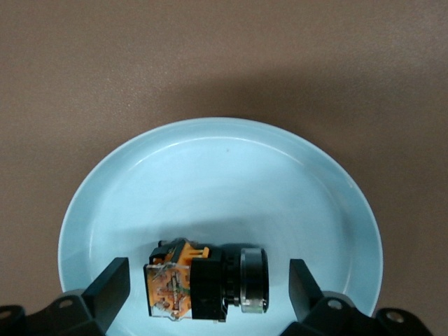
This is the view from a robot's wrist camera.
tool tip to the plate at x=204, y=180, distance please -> around 57 mm
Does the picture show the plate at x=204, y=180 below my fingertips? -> no
